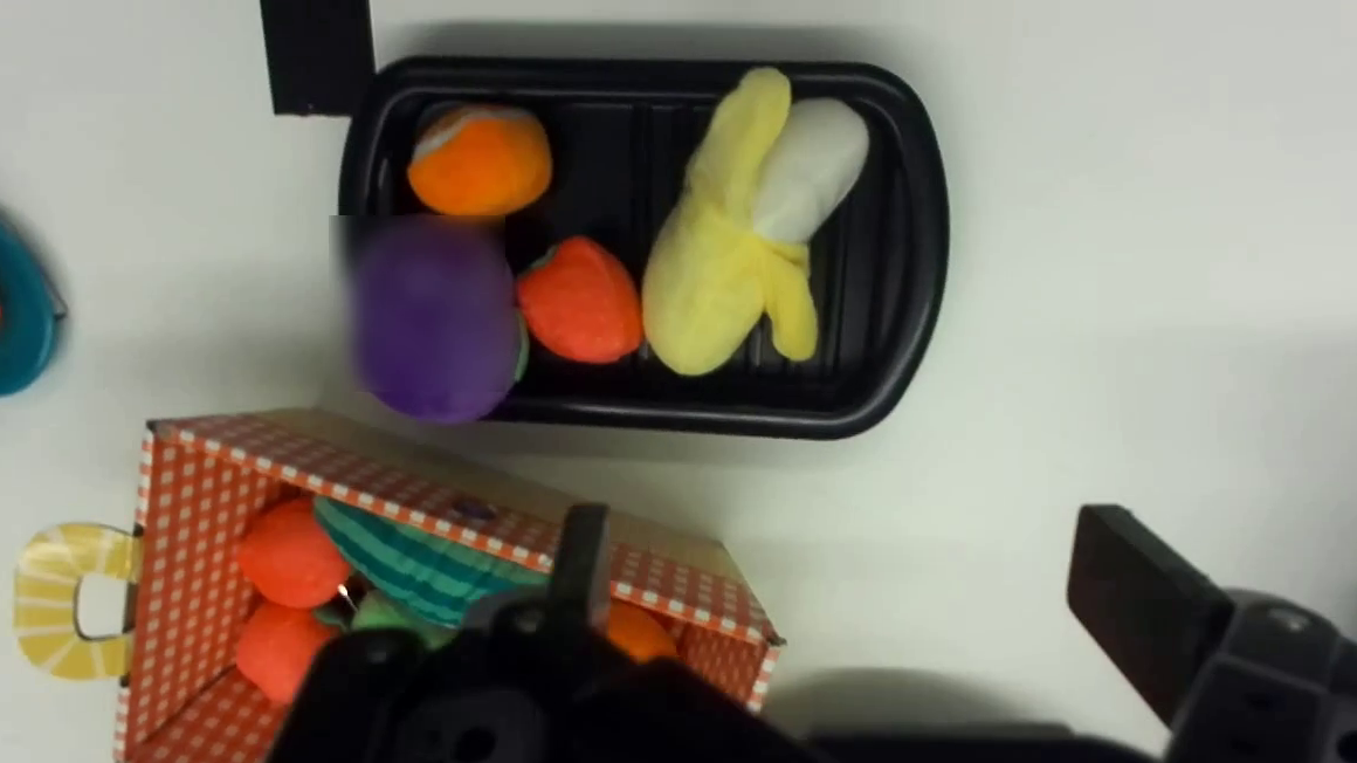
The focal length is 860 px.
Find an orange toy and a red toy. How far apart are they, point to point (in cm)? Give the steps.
Orange toy: pixel (482, 162), depth ~ 33.6 cm
Red toy: pixel (581, 300), depth ~ 35.6 cm
Gap across the image ~ 6.3 cm
Depth gap = 35.6 - 33.6 = 2.0 cm
Straight-line distance = sqrt(gap across the image**2 + depth gap**2) = sqrt(6.3**2 + 2.0**2) = 6.6 cm
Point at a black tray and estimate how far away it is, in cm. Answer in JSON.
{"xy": [925, 234], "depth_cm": 33.9}
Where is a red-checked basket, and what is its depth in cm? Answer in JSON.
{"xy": [183, 550], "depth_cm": 38.0}
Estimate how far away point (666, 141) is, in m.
0.37
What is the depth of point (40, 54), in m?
0.39
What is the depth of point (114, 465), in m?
0.46
